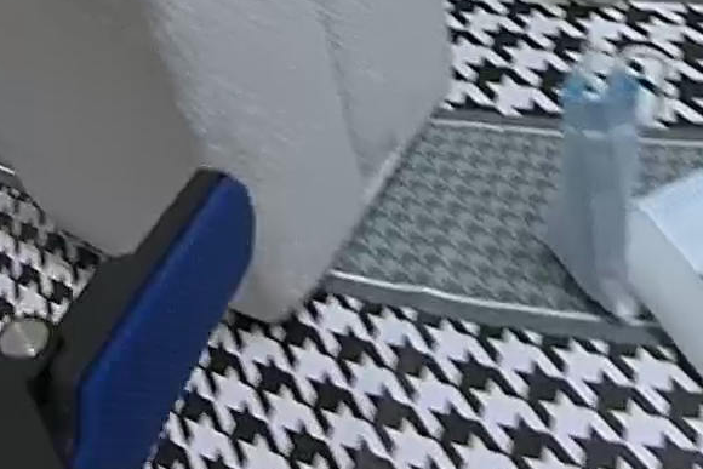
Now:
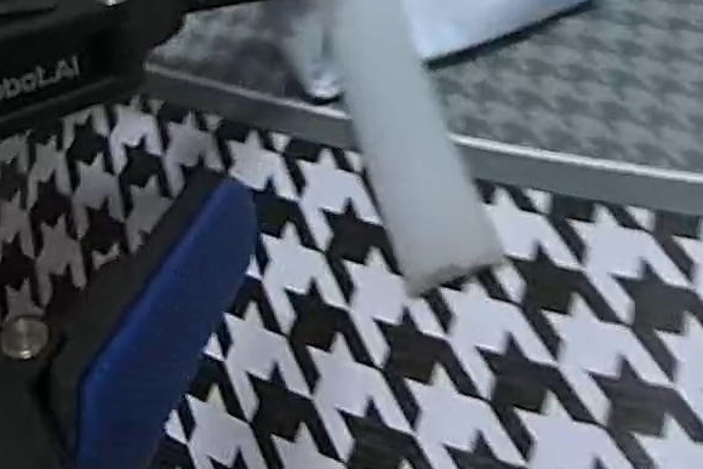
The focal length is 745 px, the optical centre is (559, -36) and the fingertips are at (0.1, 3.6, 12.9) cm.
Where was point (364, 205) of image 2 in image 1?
[685, 381]
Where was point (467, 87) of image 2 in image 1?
out of view
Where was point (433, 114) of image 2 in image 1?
out of view
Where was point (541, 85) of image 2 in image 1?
out of view
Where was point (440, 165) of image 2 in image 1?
out of view
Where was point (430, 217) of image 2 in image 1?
out of view
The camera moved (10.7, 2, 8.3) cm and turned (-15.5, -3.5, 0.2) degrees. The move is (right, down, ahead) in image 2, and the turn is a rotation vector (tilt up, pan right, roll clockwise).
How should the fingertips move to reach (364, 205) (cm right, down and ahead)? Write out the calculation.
In image 1: (685, 381)
Lens distortion: too large to triangulate
Estimated depth ≈ 17.1 cm
Right of the camera ≈ -4.8 cm
Down from the camera ≈ 5.9 cm
Offset = (right, down, depth) − fingertips = (-4.8, 5.9, 17.1) − (0.1, 3.6, 12.9) = (-4.9, 2.3, 4.2) cm
Between the fingers? no
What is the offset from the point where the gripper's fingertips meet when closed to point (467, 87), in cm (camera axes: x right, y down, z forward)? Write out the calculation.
In image 1: out of view, so can't triangulate
Estimated depth ≈ 19.6 cm
Right of the camera = (x − centre x) × depth ÷ focal length = (467 − 559) × 19.6 ÷ 745 = -2.4 cm
Down from the camera = (y − centre y) × depth ÷ focal length = (87 − (-36)) × 19.6 ÷ 745 = 3.2 cm
Offset = (right, down, depth) − fingertips = (-2.4, 3.2, 19.6) − (0.1, 3.6, 12.9) = (-2.5, -0.4, 6.7) cm
Between the fingers? no
